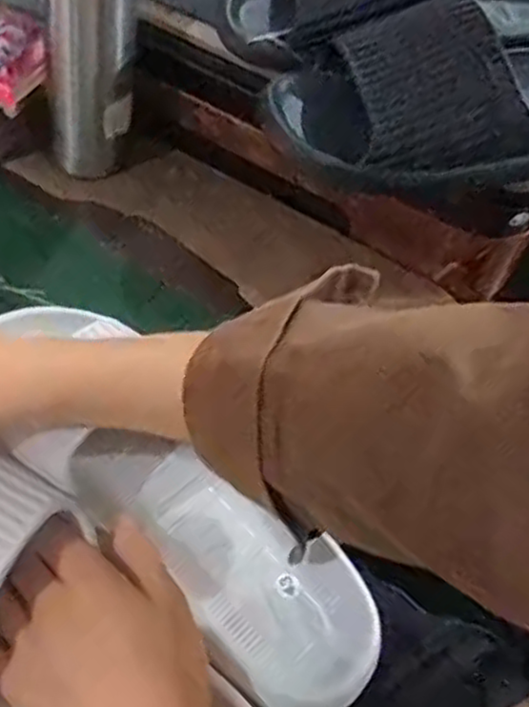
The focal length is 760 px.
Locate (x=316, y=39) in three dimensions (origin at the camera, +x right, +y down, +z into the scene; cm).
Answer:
(3.1, -19.2, 47.4)

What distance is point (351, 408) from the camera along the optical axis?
0.913 ft

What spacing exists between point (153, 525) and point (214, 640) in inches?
2.65

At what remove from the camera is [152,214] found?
1.850 feet

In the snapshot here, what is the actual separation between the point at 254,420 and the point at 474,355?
0.083 metres

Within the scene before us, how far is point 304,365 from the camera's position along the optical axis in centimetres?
28.6

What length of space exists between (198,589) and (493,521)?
174 millimetres

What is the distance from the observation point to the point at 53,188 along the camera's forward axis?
0.573m

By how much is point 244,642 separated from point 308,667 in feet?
0.107

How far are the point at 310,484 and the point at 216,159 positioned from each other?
15.00 inches

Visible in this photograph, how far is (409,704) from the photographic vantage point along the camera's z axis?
490 millimetres

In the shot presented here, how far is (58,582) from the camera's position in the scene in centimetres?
34.3

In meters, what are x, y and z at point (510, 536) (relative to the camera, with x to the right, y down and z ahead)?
(0.081, 0.061, 0.260)

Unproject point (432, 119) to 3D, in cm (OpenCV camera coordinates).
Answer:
(9.4, -13.3, 44.7)

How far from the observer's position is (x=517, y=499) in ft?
0.842

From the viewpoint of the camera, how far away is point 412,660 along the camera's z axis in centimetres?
49.9

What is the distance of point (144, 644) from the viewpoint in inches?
12.57

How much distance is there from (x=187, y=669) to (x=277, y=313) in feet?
0.502
